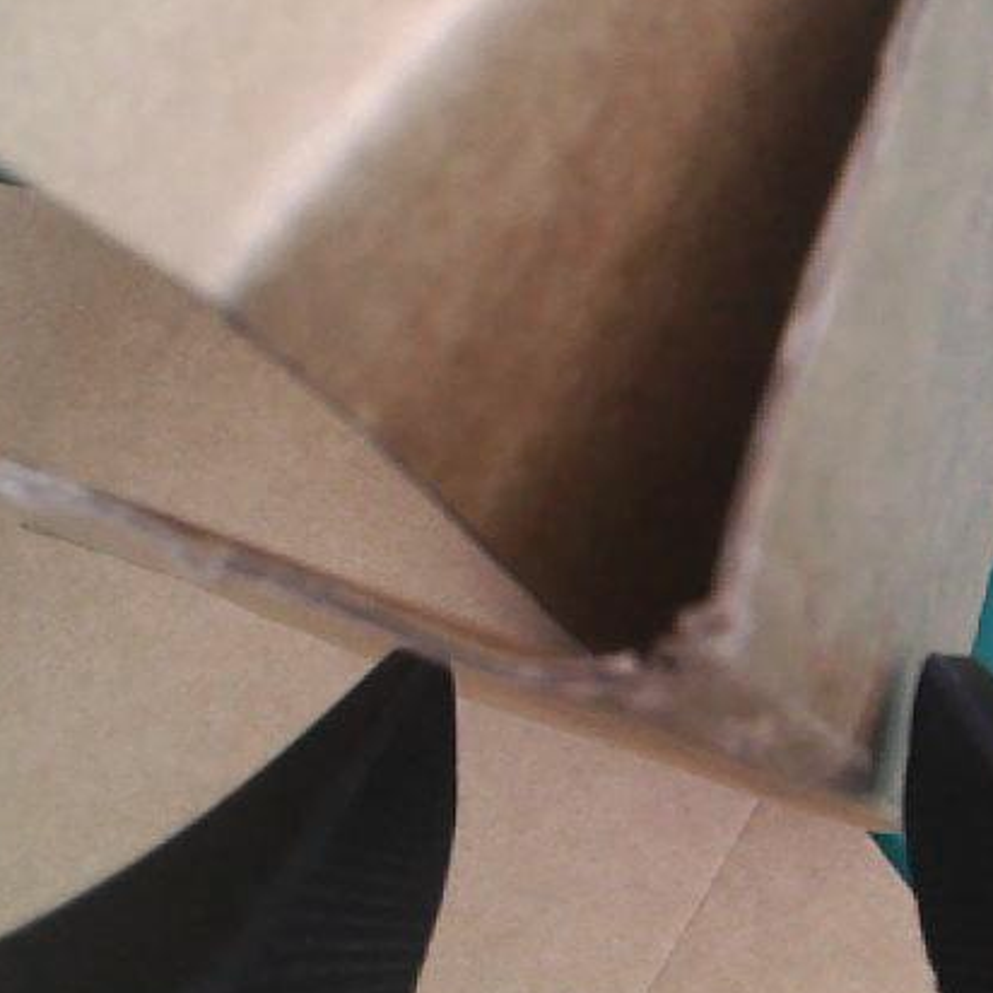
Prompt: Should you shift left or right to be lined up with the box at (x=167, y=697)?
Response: left

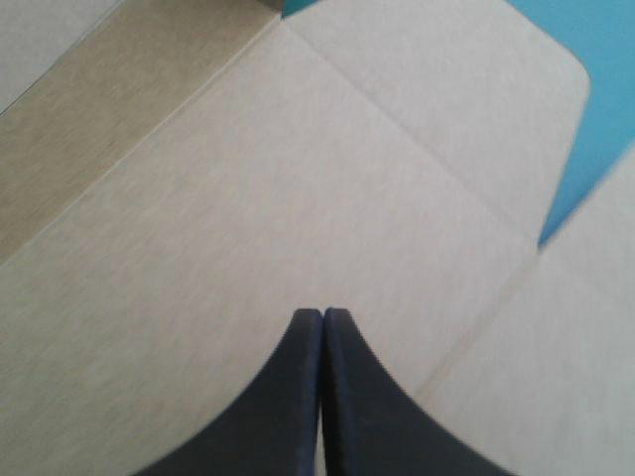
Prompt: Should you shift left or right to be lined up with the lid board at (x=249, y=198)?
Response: left

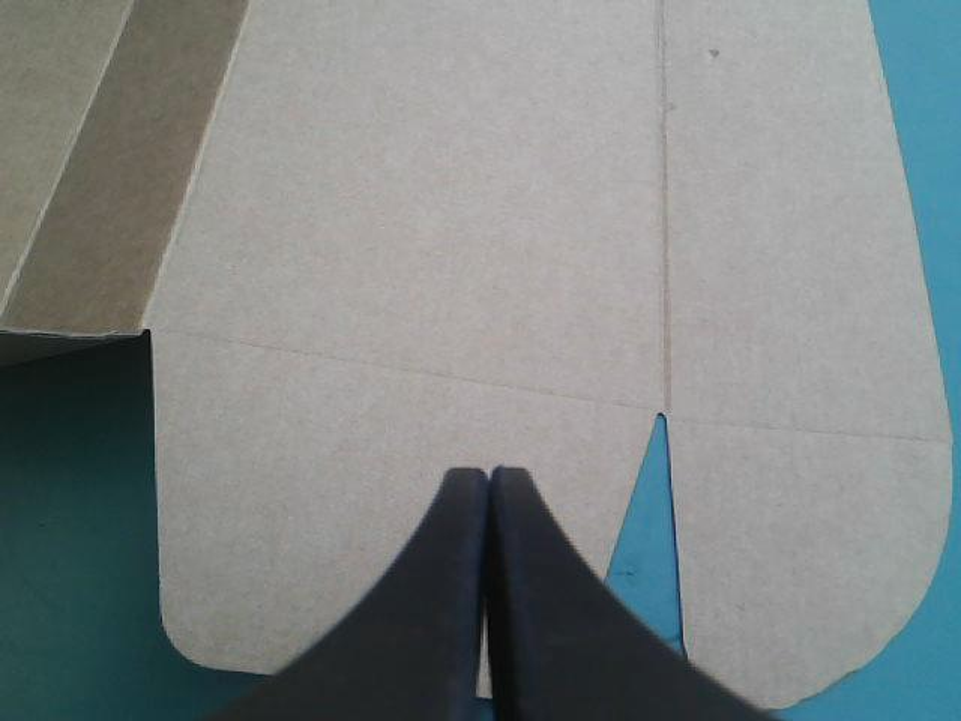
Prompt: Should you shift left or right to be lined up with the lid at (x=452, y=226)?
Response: left

